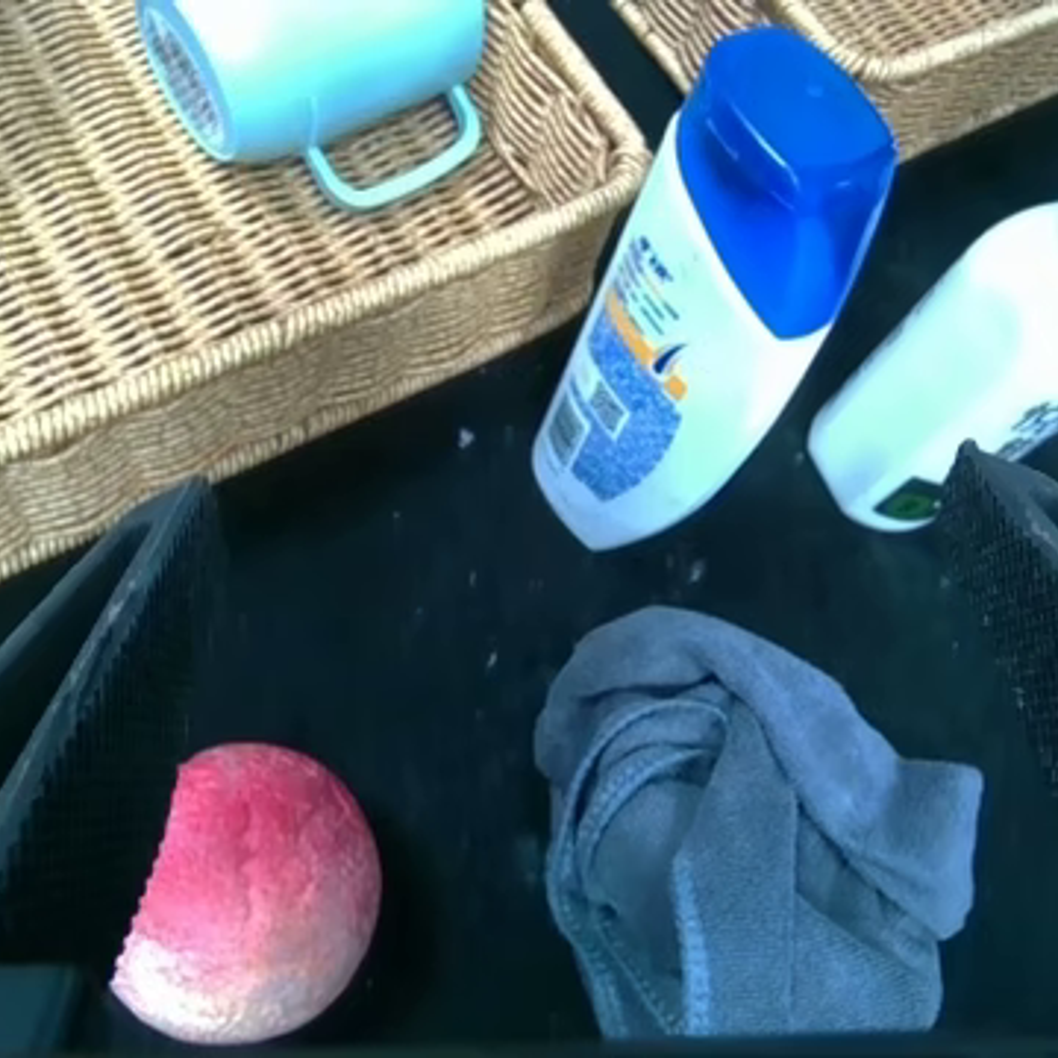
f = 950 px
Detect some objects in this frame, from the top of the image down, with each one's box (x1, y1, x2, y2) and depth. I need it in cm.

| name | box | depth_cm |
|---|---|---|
| light blue mug | [138, 0, 485, 212] | 29.6 |
| white plastic bottle | [532, 29, 896, 550] | 19.2 |
| gray cloth | [535, 608, 982, 1037] | 22.3 |
| red peach | [112, 744, 382, 1043] | 19.8 |

